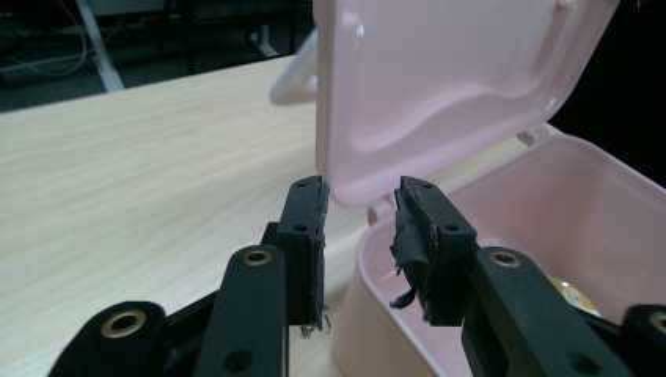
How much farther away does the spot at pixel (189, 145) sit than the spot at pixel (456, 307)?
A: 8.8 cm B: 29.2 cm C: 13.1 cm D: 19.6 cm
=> B: 29.2 cm
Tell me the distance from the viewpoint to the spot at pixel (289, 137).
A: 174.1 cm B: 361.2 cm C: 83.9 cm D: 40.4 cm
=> D: 40.4 cm
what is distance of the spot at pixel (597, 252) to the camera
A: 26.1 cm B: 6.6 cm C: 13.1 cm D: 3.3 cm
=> A: 26.1 cm
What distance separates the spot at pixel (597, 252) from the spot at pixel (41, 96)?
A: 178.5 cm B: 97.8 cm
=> A: 178.5 cm
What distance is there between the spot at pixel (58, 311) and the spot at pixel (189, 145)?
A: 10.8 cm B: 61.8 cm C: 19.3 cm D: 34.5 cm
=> C: 19.3 cm
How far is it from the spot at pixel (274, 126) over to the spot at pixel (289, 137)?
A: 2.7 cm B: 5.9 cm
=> A: 2.7 cm
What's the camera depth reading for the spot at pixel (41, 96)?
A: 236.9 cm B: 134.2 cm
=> B: 134.2 cm
